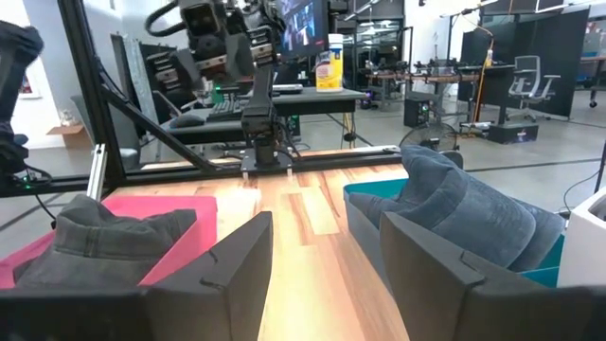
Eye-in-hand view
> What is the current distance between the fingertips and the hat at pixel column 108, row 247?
roughly 292mm
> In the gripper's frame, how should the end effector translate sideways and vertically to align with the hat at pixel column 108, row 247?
Move the gripper 206mm left and 124mm down.
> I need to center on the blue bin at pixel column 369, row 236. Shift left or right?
Looks like right.
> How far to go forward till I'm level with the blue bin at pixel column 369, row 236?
236mm forward.
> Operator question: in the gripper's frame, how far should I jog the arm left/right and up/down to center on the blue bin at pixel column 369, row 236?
Move 76mm right and 154mm down.
